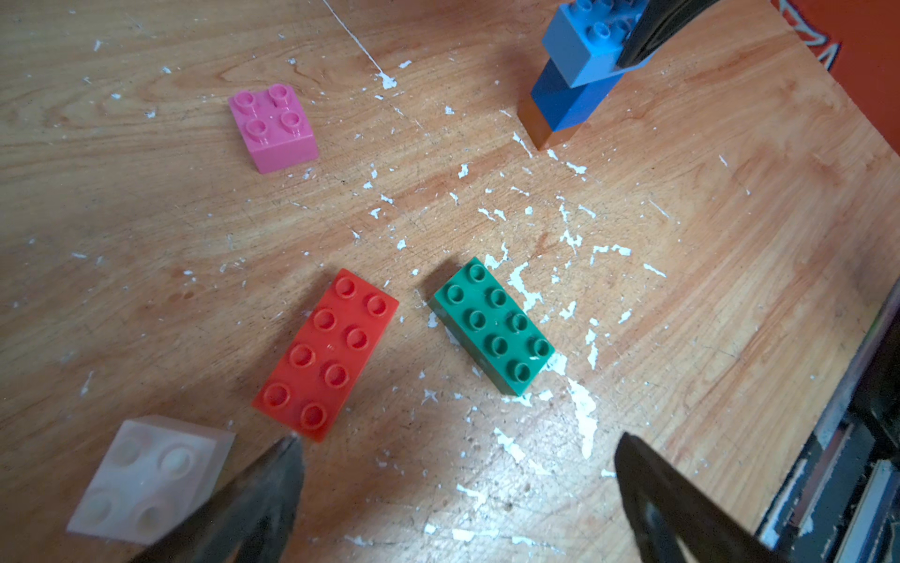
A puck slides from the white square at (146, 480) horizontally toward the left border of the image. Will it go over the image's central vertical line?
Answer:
no
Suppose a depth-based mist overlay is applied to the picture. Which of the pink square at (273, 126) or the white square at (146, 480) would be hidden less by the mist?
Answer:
the white square
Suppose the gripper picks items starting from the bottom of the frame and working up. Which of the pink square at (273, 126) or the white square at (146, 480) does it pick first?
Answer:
the white square
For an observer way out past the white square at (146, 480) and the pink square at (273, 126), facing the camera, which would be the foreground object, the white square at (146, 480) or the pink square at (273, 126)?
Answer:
the pink square
